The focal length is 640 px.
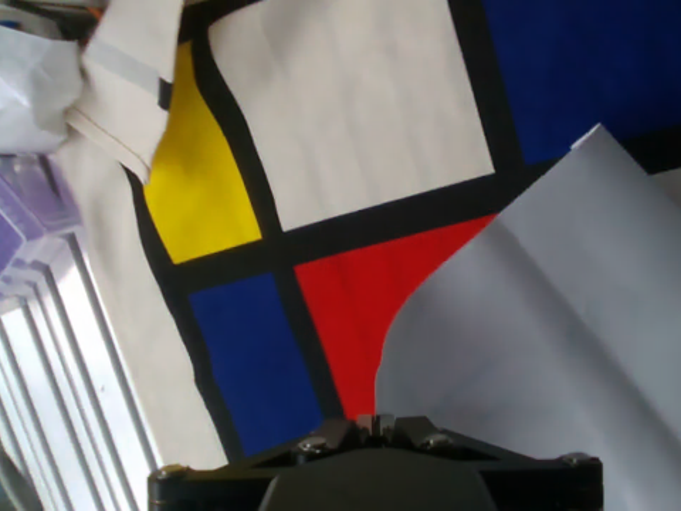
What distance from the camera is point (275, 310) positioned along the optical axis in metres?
0.502

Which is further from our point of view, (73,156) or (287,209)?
(73,156)

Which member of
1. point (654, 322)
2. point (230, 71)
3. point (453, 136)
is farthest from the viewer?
point (230, 71)

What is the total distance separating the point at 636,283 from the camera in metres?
0.322

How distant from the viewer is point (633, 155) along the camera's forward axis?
0.380 meters

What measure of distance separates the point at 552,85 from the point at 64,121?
14.15 inches

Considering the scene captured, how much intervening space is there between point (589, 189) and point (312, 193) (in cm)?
20.2

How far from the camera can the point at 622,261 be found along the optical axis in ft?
1.067

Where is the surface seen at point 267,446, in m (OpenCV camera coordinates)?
(-0.060, 0.157, 0.537)

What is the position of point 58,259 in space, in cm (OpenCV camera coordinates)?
(-24.0, 0.3, 57.1)

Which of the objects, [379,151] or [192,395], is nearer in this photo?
[379,151]

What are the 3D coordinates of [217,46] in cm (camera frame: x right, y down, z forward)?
(-8.7, -15.0, 46.6)

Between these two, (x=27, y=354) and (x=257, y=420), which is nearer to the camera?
(x=257, y=420)

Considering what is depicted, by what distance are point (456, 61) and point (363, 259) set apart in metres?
0.151

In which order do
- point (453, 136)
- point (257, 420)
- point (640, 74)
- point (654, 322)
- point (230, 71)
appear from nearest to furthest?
point (654, 322)
point (640, 74)
point (453, 136)
point (230, 71)
point (257, 420)

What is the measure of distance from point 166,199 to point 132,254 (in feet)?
0.199

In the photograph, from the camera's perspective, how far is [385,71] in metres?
0.425

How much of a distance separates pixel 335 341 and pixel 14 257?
25.6 centimetres

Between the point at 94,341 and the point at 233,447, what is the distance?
0.505ft

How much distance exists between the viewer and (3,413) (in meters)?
0.647

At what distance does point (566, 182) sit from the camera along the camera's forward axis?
341 millimetres

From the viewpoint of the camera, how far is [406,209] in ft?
1.455

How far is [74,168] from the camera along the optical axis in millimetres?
538
